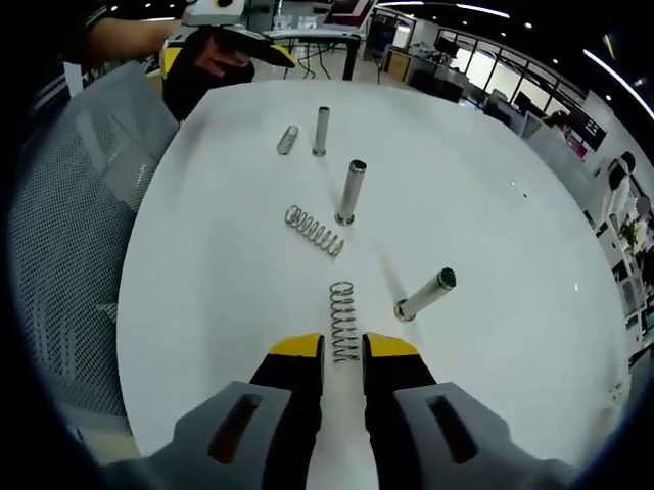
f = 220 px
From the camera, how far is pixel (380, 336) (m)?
approx. 0.103 m
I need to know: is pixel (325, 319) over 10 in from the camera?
no
